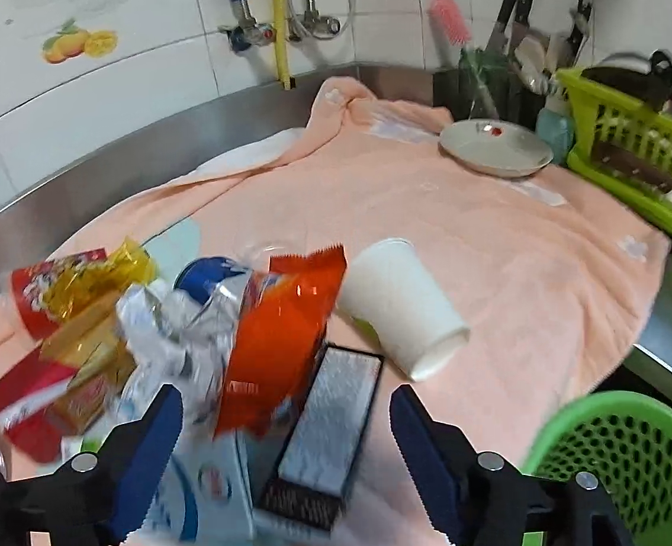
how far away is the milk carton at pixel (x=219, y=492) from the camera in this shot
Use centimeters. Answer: approximately 14.7 cm
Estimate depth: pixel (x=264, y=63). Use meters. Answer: approximately 0.520 m
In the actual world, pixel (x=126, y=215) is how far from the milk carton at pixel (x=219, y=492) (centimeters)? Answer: approximately 38.2 cm
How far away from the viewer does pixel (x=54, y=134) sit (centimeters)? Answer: approximately 33.1 cm
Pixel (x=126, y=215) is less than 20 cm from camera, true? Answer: no
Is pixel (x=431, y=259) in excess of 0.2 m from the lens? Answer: yes
